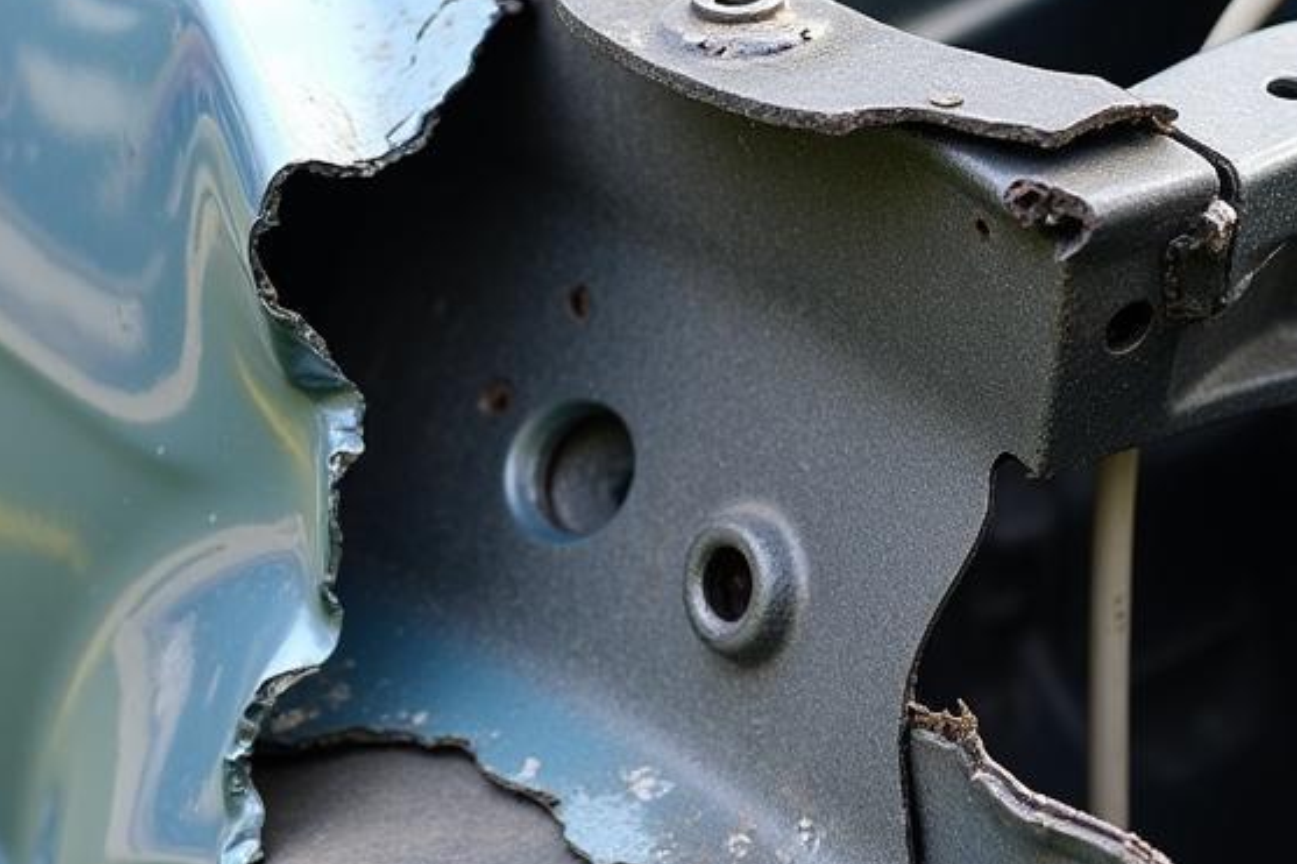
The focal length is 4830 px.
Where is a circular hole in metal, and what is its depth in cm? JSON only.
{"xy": [743, 585], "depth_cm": 162.2}
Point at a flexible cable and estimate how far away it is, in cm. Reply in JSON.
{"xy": [1249, 19], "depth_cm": 178.5}
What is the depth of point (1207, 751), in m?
2.24
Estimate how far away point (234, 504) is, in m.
1.71
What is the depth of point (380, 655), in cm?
172.6
